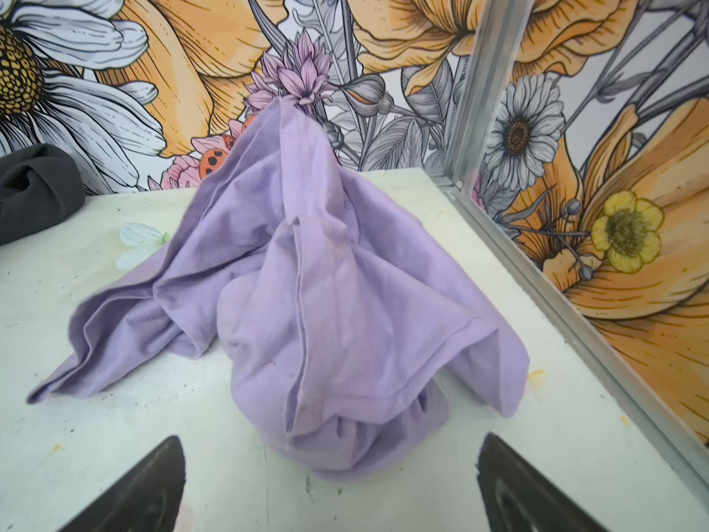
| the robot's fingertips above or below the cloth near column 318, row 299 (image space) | below |
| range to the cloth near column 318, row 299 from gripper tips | 0.06 m |
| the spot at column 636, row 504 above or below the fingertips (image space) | below |
